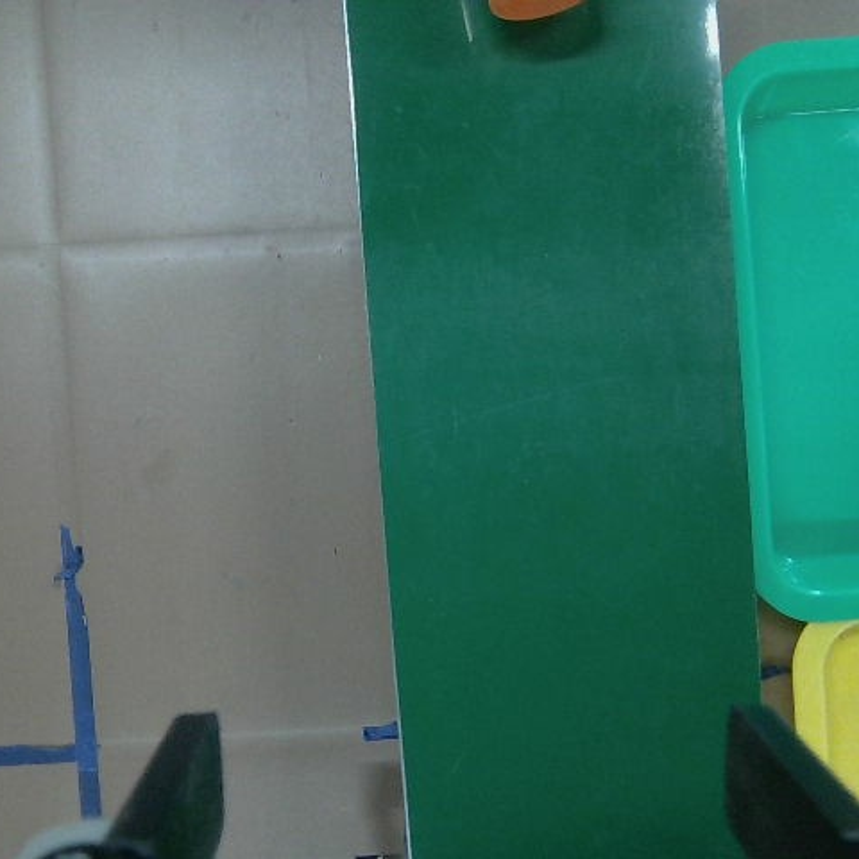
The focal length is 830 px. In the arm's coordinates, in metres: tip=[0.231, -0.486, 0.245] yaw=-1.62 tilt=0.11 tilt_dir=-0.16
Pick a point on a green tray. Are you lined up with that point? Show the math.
Green tray: at (852, 133)
Where the gripper would land: (435, 582)
Gap right in the image ≈ 0.208 m
Gap up in the image ≈ 0.203 m
Image right, in the arm's axes = (cos(yaw), sin(yaw)) = (cos(-1.62), sin(-1.62)) = (-0.049, -0.999)
Image up, in the arm's axes = (-sin(yaw), cos(yaw)) = (0.999, -0.049)
Move = gap right · image right + gap up · image up = 0.208 · (-0.049, -0.999) + 0.203 · (0.999, -0.049) = (0.193, -0.218) m
Target = tip + move = (0.231, -0.486) + (0.193, -0.218) = (0.424, -0.704) m
Length of the move = √(0.193² + (-0.218)²) = 0.291 m
Lined up (within 0.02 m)? 0.291 ≥ 0.02, so no
